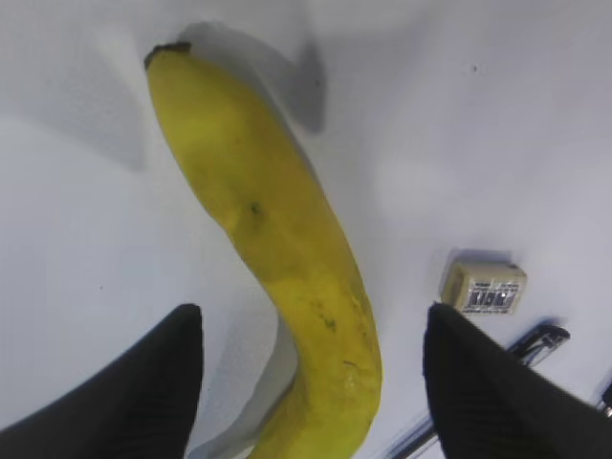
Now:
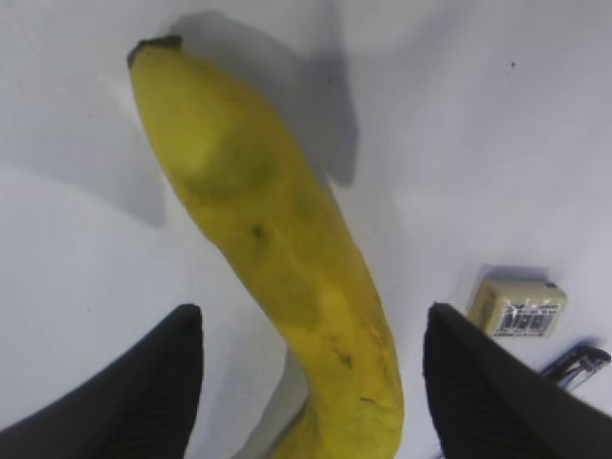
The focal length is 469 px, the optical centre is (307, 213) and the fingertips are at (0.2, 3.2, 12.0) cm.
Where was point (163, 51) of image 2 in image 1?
[176, 55]
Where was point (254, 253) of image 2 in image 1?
[251, 228]
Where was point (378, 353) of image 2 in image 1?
[358, 319]
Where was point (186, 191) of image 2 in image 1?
[194, 175]
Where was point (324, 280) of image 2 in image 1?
[312, 253]
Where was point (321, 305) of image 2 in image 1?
[309, 275]
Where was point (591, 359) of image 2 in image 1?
[552, 336]
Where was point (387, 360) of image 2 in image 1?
[366, 326]
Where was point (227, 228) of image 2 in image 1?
[228, 206]
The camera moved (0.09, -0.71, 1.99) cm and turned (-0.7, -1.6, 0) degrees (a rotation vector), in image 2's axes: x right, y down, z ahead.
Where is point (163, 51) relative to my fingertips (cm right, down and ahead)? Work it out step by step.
In image 1: (176, 55)
Lens distortion: small
Corrected for the turn = (176, 55) rotated by (0.7, 1.6, 0) degrees = (189, 50)
Shift in x = 189 - 163 = 26 px
Pixels from centre = 189 - 307 = -118 px
Depth = (focal length · move right - pixels from centre · move ahead) / shift = (469 · 0.09 - (-118) · 1.99) / 26 = (42.21 - (-234.82)) / 26 = 277.03 / 26 = 10.7 cm
Right of the camera = (x - centre x) · depth / focal length = (163 - 307) · 10.7 / 469 = -3.3 cm
Down from the camera = (y - centre y) · depth / focal length = (51 - 213) · 10.7 / 469 = -3.7 cm
From the fingertips = (right, down, depth) - fingertips = (-3.3, -3.7, 10.7) - (0.2, 3.2, 12.0) = (-3.5, -6.9, -1.3) cm
Would closing now pinch that exact spot? no
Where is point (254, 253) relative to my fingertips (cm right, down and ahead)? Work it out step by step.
In image 1: (251, 228)
Lens distortion: small
Corrected for the turn = (251, 228) rotated by (0.7, 1.6, 0) degrees = (264, 222)
Shift in y = 222 - 253 = -31 px
Pixels from centre = 222 - 213 = 9 px
Depth = (focal length · move down - pixels from centre · move ahead) / shift = (469 · (-0.71) - 9 · 1.99) / (-31) = (-332.99 - 17.91) / (-31) = -350.9 / (-31) = 11.3 cm
Right of the camera = (x - centre x) · depth / focal length = (254 - 307) · 11.3 / 469 = -1.3 cm
Down from the camera = (y - centre y) · depth / focal length = (253 - 213) · 11.3 / 469 = 1.0 cm
From the fingertips = (right, down, depth) - fingertips = (-1.3, 1.0, 11.3) - (0.2, 3.2, 12.0) = (-1.5, -2.2, -0.7) cm
Would closing now pinch that exact spot? no
